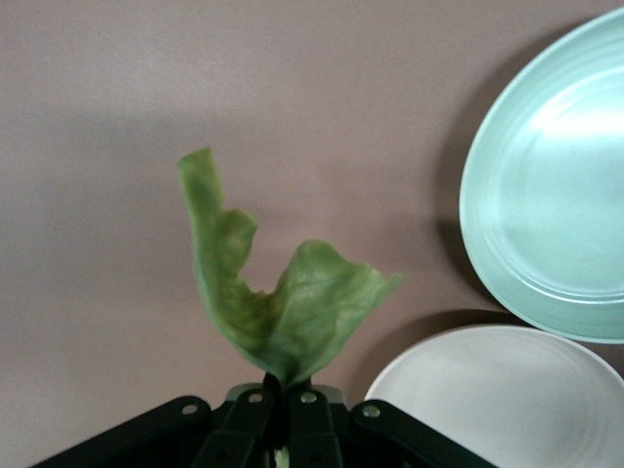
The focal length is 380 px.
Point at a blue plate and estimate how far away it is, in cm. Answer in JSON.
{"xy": [542, 194], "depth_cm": 24.0}
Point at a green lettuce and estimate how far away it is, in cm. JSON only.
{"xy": [289, 331], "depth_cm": 12.9}
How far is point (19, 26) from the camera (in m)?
0.26
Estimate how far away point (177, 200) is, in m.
0.28
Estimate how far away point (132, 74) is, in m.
0.26
